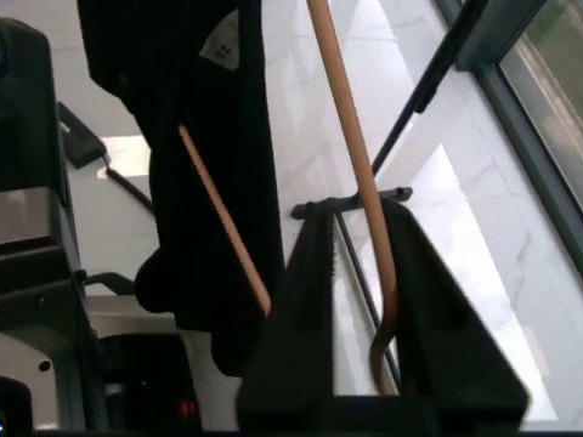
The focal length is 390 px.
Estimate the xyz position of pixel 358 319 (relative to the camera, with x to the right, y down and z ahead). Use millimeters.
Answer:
(189, 282, 1081)

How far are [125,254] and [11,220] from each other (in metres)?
0.74

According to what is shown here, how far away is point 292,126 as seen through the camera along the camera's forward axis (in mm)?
1363

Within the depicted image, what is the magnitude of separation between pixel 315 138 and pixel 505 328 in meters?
0.85

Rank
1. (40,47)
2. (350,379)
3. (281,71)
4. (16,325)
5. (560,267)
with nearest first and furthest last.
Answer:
(16,325) → (40,47) → (350,379) → (560,267) → (281,71)

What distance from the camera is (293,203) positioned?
1.23 m

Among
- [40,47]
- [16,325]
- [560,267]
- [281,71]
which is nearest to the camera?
[16,325]

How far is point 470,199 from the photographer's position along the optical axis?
129.6 centimetres

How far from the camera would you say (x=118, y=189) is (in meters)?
1.12

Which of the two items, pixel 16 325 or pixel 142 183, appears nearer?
pixel 16 325

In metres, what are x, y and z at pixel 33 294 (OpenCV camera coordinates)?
(-0.214, 0.063, 0.342)

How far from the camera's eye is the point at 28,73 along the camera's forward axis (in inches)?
16.12

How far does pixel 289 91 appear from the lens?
1.44 meters

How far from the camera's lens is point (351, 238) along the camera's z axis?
1.19 metres

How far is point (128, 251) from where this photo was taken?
1053 mm

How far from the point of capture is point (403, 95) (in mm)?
1485

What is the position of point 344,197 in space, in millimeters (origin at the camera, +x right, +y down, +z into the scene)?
(170, -67, 1242)

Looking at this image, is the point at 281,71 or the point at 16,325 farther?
the point at 281,71

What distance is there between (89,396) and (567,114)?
1.62 metres

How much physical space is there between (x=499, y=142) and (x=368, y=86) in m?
0.54

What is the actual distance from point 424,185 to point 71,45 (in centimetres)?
125.4

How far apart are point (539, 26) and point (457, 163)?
647mm

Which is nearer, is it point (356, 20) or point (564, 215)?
point (564, 215)
